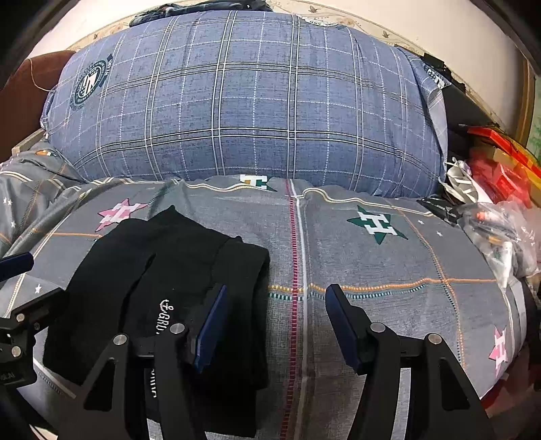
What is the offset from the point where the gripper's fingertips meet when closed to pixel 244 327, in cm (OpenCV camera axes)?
(-2.3, 2.8, 0.1)

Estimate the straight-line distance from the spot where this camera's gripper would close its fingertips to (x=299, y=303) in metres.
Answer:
0.07

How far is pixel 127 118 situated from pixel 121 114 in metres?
0.02

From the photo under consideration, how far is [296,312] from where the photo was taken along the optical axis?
0.18 meters

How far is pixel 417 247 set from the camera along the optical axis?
0.27 m

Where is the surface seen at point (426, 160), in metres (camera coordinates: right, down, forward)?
(0.418, -0.201, 0.439)

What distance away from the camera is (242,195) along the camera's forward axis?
12.93 inches

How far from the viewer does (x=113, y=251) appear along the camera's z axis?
141mm

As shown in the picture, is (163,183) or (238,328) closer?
(238,328)

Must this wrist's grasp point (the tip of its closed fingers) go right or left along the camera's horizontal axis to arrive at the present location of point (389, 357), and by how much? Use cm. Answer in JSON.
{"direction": "right", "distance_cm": 4.0}

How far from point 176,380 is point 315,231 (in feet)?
0.81

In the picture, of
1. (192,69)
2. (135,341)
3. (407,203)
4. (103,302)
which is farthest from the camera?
(407,203)

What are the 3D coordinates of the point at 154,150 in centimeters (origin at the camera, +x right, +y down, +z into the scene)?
(-26.3, -17.9, 36.7)

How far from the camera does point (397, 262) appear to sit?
243mm

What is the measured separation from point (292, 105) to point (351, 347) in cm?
42.9

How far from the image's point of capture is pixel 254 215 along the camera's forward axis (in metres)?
0.29

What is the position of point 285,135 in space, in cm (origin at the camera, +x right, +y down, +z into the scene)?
(2.0, -19.9, 39.2)

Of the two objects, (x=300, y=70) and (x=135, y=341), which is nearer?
(x=135, y=341)

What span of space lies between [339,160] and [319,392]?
42.3cm

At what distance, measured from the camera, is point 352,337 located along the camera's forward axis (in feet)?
0.24

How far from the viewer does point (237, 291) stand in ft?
0.49

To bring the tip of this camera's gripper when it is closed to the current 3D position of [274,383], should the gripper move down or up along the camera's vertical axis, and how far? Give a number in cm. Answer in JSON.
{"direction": "down", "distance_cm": 8.0}

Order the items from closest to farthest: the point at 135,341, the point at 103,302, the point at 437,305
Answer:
1. the point at 135,341
2. the point at 103,302
3. the point at 437,305

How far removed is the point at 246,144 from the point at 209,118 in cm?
9.6

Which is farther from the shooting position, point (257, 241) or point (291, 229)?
point (291, 229)

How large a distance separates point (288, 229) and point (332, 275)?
0.283ft

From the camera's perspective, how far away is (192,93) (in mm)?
334
